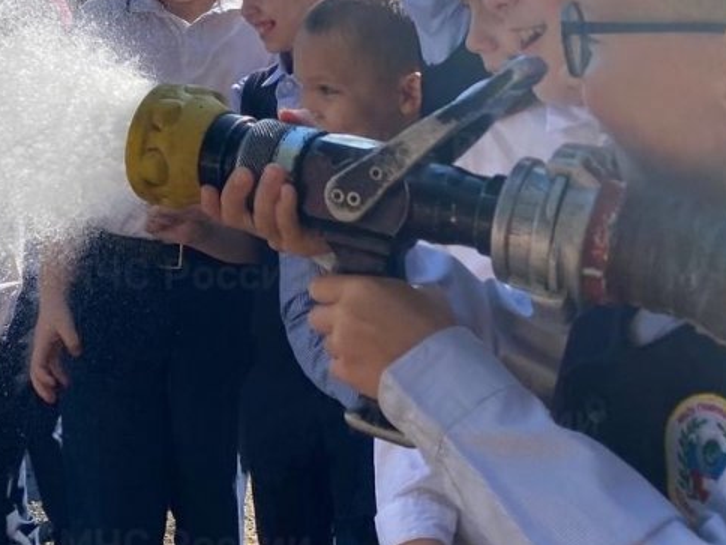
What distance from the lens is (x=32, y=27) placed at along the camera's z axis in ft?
10.2

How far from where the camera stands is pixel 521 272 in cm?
124

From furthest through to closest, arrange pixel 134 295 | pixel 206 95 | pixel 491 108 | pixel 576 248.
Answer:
pixel 134 295 → pixel 206 95 → pixel 491 108 → pixel 576 248

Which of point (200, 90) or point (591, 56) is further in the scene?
point (200, 90)

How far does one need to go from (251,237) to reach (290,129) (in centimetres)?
145

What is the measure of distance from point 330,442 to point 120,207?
2.60ft

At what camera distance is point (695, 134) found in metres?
1.33

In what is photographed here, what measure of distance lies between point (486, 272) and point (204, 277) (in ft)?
4.67

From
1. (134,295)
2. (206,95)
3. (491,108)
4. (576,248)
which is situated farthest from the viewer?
(134,295)

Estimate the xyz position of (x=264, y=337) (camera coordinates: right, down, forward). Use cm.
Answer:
(-26, 17, 311)

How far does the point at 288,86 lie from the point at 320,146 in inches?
61.3

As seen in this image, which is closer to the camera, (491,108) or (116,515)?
(491,108)

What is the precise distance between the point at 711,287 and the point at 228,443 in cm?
241

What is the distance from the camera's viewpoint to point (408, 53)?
267 cm

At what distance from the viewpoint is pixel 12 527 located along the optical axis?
3.71 m

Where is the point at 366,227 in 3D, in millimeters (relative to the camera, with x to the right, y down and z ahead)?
(4, -55, 1442)

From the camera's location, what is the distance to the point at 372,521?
2460mm

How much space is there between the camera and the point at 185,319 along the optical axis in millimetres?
3232

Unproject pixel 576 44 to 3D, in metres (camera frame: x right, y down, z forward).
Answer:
(0.25, -0.27, 1.39)

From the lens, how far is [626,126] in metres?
1.36

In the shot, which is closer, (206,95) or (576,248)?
(576,248)

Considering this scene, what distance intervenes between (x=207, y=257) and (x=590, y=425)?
1.85 metres

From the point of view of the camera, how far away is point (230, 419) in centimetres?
337
